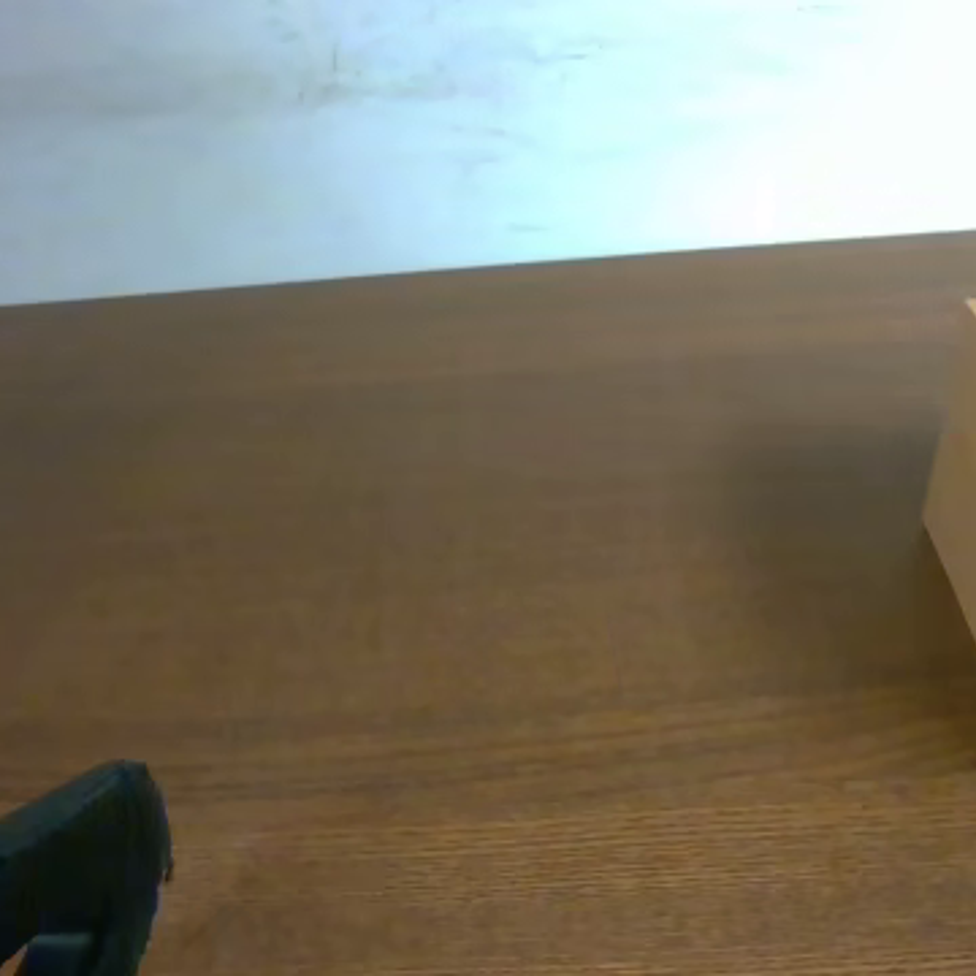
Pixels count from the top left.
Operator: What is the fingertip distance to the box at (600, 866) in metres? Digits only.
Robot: 0.178
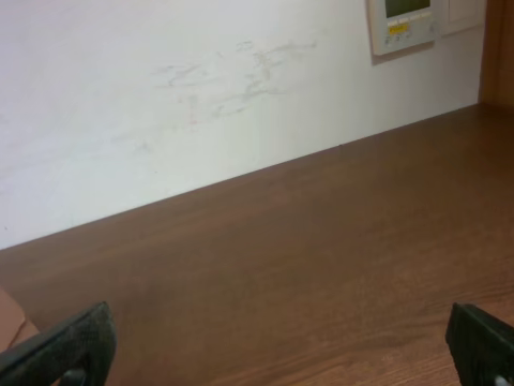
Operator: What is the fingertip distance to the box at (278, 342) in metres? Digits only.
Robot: 0.230
